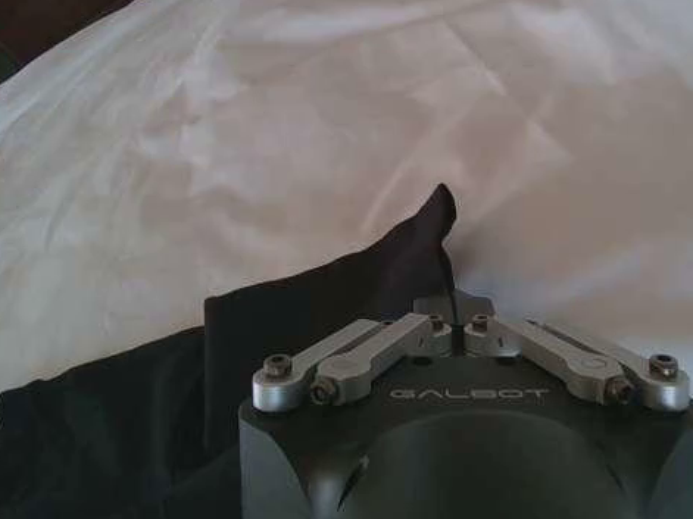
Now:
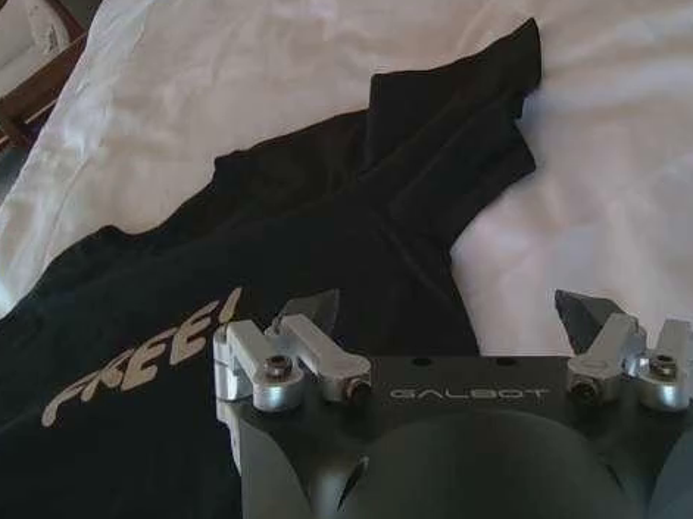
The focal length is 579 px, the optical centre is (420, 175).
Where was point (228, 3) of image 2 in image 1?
[94, 128]
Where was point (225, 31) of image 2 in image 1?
[80, 168]
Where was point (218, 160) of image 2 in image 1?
[5, 398]
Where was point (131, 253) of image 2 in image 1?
out of view
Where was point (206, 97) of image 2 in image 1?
[30, 270]
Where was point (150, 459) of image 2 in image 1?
out of view
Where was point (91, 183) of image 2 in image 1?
out of view
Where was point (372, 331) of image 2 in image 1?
out of view
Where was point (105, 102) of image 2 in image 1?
out of view
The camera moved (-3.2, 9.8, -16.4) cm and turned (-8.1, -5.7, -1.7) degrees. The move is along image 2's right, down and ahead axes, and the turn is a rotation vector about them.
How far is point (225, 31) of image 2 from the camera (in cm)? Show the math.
In image 1: (80, 168)
Lens distortion: small
Without the rotation = (80, 168) rotated by (8.1, 5.7, 1.7) degrees = (151, 79)
Shift in x = 151 - 225 = -74 px
Pixels from centre = 151 - 420 = -269 px
Depth = (focal length · move right - pixels from centre · move ahead) / shift = (579 · (-3.2) - (-269) · (-16.4)) / (-74) = (-1852.8 - 4411.6) / (-74) = -6264.4 / (-74) = 84.7 cm
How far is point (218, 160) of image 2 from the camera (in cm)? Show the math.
In image 1: (5, 398)
Lens distortion: small
Without the rotation = (5, 398) rotated by (8.1, 5.7, 1.7) degrees = (96, 288)
Shift in y = 288 - 160 = 128 px
Pixels from centre = 288 - 175 = 113 px
Depth = (focal length · move down - pixels from centre · move ahead) / shift = (579 · 9.8 - 113 · (-16.4)) / 128 = (5674.2 - (-1853.2)) / 128 = 7527.4 / 128 = 58.8 cm
